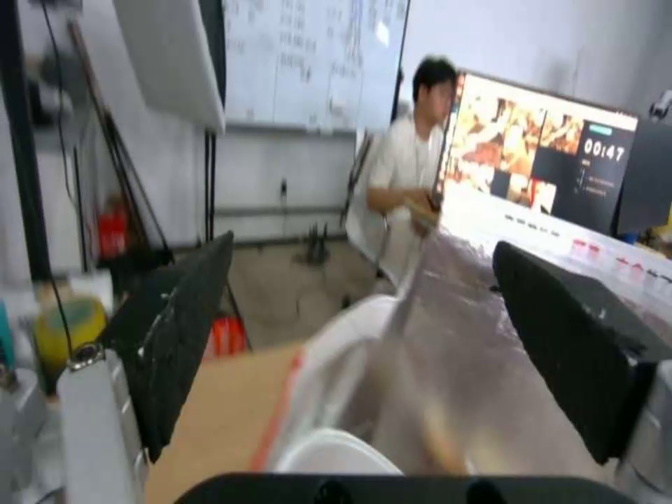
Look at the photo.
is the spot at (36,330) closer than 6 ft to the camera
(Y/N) Y
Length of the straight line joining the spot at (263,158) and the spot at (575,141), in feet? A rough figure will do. Somewhere around 7 ft.
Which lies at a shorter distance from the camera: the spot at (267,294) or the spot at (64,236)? That would be the spot at (64,236).
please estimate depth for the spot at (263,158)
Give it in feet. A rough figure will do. Close to 9 ft.
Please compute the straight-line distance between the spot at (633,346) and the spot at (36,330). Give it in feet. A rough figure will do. roughly 3 ft
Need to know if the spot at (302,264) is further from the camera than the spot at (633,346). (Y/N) Y
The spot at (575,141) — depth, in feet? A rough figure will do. The spot at (575,141) sits about 4 ft away.
